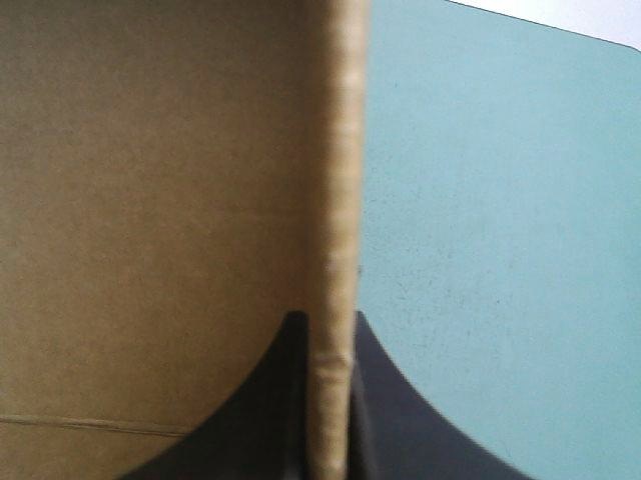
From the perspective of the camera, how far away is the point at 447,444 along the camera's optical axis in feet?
0.224

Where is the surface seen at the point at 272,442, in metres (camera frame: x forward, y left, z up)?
(0.068, 0.006, -0.031)

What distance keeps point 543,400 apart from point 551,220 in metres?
0.175

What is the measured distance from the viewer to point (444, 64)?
1.827 ft

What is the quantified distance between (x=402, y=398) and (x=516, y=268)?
0.433 m

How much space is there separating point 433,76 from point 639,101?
24.6 cm

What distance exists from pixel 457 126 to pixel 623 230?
0.197m

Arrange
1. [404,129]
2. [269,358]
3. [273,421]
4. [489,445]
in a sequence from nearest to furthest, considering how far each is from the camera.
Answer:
1. [273,421]
2. [269,358]
3. [489,445]
4. [404,129]

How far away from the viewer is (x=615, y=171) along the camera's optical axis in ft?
1.751

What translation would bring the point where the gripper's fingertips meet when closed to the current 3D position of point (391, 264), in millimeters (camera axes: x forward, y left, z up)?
(339, -66, -12)

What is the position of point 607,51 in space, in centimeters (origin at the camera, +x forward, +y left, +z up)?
(59.7, -34.4, 19.8)

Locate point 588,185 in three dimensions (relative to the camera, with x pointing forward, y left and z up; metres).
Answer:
(0.522, -0.281, 0.033)

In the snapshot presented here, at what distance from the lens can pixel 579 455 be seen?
0.421 meters

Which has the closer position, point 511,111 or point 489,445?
point 489,445

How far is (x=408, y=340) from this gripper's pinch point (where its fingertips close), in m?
0.333

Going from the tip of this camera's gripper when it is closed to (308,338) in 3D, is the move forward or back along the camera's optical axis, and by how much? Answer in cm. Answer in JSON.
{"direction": "back", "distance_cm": 2.1}

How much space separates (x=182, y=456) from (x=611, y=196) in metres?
0.562

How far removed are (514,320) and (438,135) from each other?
19.9cm

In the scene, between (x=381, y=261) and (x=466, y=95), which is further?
(x=466, y=95)

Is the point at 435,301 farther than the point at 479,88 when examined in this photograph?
No

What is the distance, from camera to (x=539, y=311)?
0.464m

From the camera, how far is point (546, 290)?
0.472 m

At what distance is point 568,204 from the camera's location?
0.511 meters

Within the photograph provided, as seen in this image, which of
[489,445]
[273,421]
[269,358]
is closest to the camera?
[273,421]

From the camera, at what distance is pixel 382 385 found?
3.36 inches

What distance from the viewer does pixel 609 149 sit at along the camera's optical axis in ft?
1.784

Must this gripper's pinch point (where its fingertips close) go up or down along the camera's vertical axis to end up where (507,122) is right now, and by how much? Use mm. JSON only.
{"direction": "up", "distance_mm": 135}
